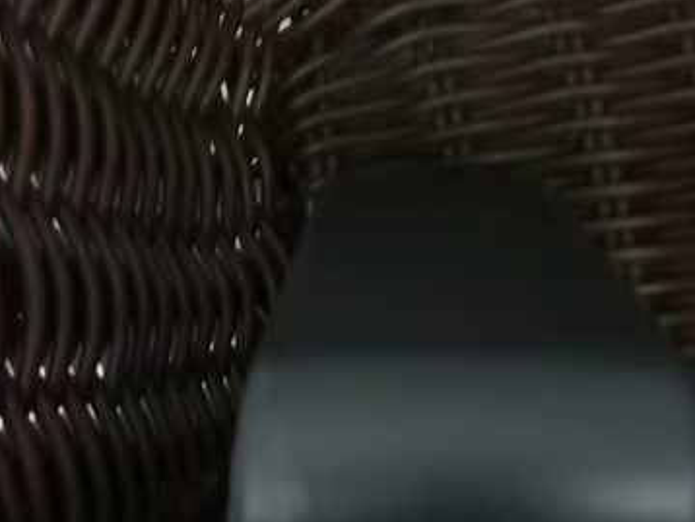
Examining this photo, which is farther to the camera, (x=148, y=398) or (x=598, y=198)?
(x=598, y=198)

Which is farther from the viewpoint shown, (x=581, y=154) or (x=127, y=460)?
(x=581, y=154)

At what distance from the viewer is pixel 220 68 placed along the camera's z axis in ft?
0.647

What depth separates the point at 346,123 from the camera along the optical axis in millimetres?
205

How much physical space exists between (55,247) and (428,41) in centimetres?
8.1

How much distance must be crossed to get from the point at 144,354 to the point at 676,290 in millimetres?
87

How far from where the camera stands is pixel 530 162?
0.648ft

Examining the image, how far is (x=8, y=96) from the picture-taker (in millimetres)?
148

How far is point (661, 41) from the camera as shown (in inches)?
7.69

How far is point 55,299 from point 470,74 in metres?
0.085

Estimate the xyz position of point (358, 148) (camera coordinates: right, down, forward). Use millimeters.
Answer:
(2, -20, 205)

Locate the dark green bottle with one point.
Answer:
[466, 472]

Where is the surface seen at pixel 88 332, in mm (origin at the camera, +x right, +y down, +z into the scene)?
(-33, 9, 154)

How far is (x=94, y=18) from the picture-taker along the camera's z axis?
164 mm

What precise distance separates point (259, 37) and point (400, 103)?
0.027 m

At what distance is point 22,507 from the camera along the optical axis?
135 mm

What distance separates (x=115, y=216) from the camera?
16.6cm

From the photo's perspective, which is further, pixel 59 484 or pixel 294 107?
pixel 294 107
